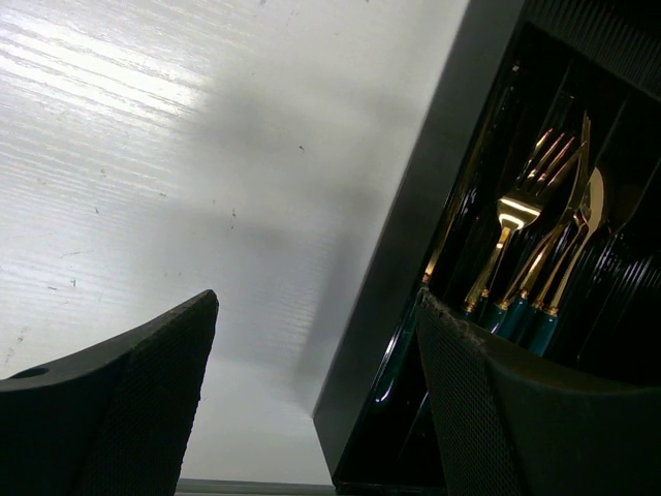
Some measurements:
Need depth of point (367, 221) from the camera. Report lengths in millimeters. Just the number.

230

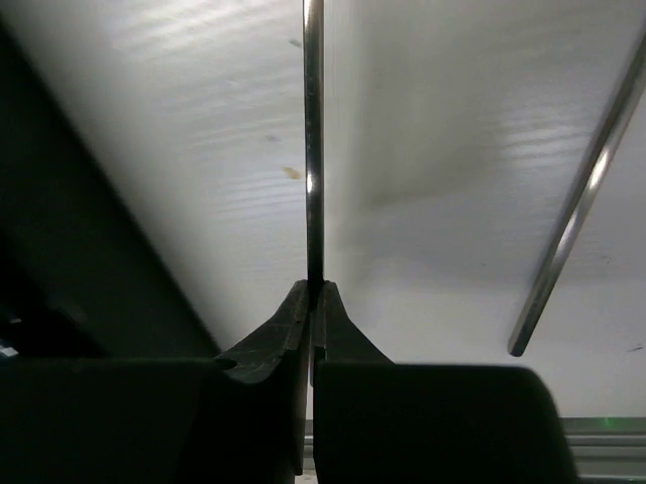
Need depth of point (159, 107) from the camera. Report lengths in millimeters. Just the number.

147

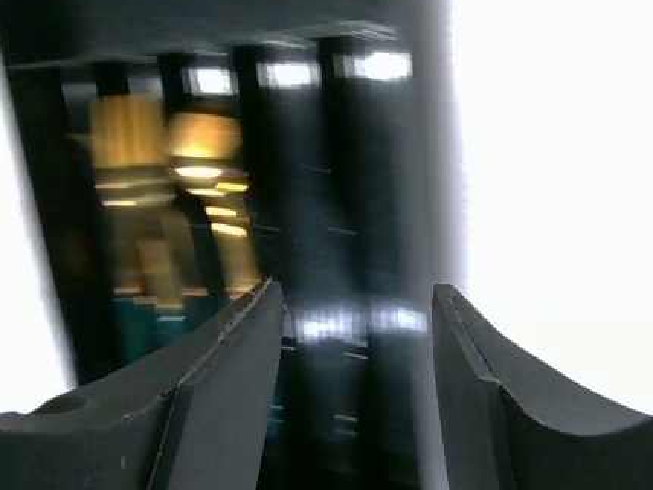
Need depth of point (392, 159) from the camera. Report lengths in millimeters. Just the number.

274

